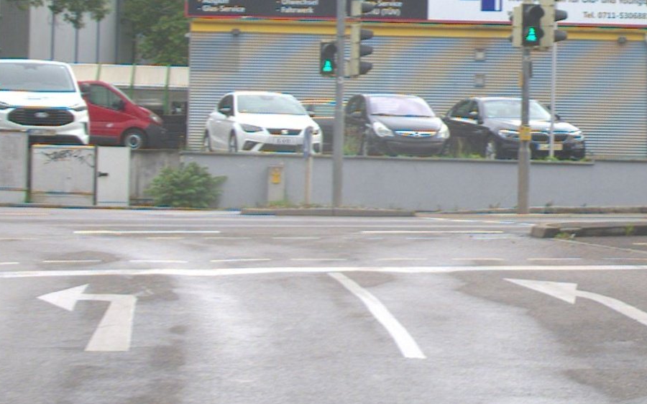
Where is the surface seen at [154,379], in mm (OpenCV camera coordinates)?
(-814, 854, 11990)

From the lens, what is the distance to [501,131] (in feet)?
155

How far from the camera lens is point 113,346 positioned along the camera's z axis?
13434 millimetres

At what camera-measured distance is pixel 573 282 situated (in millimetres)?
18358

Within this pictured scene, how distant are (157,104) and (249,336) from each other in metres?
52.3

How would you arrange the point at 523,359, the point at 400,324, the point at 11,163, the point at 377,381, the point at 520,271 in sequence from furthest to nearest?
the point at 11,163 → the point at 520,271 → the point at 400,324 → the point at 523,359 → the point at 377,381

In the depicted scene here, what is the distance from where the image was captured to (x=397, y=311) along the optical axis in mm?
15740

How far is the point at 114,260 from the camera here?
20.6 metres

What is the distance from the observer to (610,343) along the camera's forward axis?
14.0 meters

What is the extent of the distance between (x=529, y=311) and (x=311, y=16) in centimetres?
4866

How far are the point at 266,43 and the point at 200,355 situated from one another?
51.5 metres

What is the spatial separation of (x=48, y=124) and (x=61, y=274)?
89.2ft

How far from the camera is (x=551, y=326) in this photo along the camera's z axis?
49.2ft

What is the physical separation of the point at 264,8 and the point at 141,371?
2051 inches

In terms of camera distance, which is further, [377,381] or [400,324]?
[400,324]

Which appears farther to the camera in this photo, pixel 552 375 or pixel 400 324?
pixel 400 324

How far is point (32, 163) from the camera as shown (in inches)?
1765

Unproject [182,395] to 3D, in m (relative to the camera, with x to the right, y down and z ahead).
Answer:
(-0.65, 0.89, 11.54)

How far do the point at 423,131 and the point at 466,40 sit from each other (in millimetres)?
17201

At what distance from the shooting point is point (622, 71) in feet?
210

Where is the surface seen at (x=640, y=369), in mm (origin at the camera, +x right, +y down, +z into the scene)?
(1648, 867, 12806)

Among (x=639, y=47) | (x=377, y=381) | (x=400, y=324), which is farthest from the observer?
(x=639, y=47)

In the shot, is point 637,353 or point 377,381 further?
point 637,353
